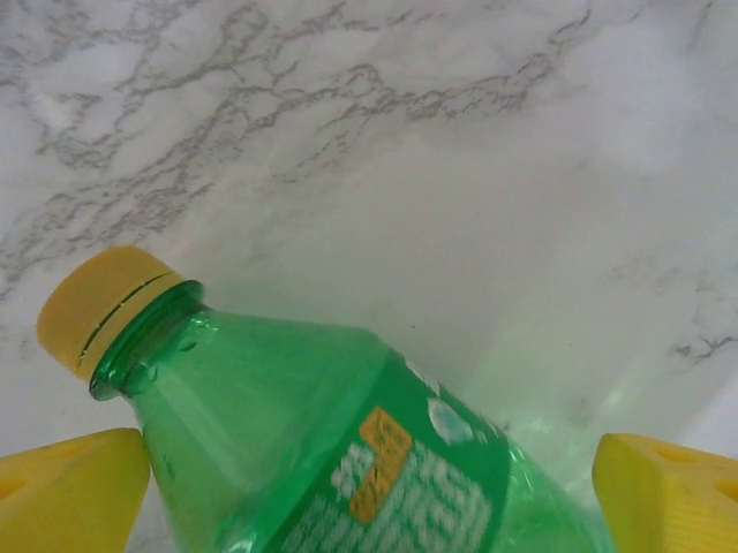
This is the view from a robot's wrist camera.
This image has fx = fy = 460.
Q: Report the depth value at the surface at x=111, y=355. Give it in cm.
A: The surface at x=111, y=355 sits 9 centimeters from the camera.
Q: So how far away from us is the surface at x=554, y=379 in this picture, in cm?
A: The surface at x=554, y=379 sits 13 centimeters from the camera.
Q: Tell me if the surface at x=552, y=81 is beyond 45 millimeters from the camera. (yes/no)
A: Yes.
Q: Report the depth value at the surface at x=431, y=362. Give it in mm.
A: The depth of the surface at x=431, y=362 is 128 millimeters.
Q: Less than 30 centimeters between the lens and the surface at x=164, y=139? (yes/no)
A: Yes.
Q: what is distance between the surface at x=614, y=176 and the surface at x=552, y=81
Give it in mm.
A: A straight line from the surface at x=614, y=176 to the surface at x=552, y=81 would be 29 millimeters long.
